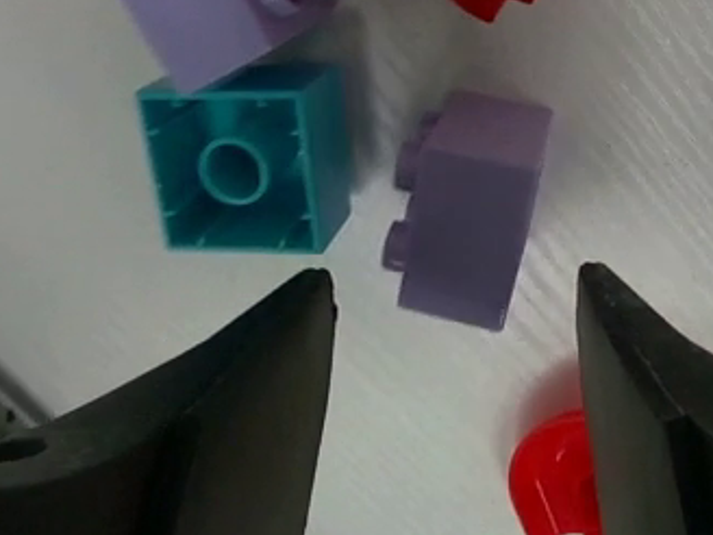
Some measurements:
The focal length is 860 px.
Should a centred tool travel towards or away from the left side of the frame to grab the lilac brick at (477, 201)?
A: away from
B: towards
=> A: away from
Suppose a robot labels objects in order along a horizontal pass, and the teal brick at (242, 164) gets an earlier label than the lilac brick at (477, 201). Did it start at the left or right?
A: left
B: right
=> A: left
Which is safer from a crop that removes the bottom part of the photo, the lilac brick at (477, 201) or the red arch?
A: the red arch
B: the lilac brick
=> B: the lilac brick
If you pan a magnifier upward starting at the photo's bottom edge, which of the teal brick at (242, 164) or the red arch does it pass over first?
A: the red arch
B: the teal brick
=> A: the red arch
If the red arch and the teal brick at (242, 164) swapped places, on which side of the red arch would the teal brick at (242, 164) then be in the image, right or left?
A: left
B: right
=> B: right
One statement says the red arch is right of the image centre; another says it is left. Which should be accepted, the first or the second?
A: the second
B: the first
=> B: the first
